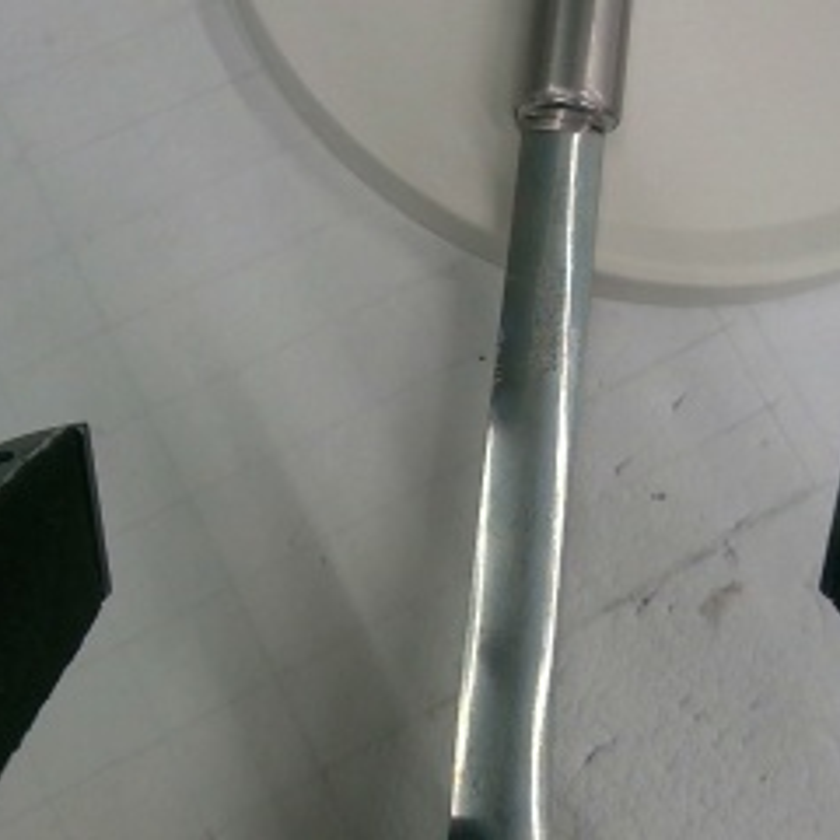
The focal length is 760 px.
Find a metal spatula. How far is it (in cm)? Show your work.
Position in the image: (530, 509)
Opposite edges: (491, 414), (571, 423)
Size in pixels = sqrt((571 - 491)^2 + (423 - 414)^2) = 81 px
Physical size ≈ 1.5 cm
Distance from the camera = focal length * physical size / size in pixels = 760 * 1.5 / 81 = 14.1 cm
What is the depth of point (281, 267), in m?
0.161
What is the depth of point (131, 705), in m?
0.146
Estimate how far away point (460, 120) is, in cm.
15.6
